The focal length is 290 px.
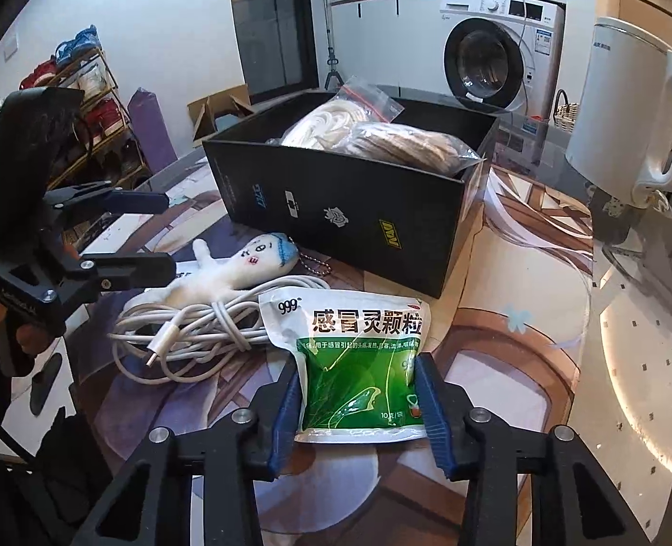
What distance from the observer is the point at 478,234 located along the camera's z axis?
0.616 feet

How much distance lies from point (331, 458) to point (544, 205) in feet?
0.840

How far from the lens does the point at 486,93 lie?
39.02 inches

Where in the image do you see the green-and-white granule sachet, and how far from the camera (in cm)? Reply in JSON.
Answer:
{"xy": [360, 368], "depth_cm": 10.9}

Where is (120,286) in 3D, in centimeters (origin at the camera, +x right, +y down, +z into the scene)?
(-10.6, 0.5, 11.4)

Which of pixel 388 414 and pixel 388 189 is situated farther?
pixel 388 189

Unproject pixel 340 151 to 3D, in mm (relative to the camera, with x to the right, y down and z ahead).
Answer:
(1, -59, 133)

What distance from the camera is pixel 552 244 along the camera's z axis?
174 millimetres

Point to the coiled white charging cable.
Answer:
(195, 331)

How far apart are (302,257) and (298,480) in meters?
0.133

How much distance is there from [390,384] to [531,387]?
0.246ft

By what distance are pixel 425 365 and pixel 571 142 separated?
15.36 inches

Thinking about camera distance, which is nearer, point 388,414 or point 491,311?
point 388,414

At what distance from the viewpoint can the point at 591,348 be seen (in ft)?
0.386

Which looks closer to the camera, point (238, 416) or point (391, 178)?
point (238, 416)

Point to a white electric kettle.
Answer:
[632,111]

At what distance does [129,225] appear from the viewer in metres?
0.266

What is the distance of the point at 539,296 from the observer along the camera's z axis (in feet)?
0.481

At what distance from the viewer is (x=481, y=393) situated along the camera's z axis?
0.116m

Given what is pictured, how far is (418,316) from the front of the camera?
12.5cm

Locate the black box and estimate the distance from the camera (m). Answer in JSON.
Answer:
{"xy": [347, 211], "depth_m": 0.151}
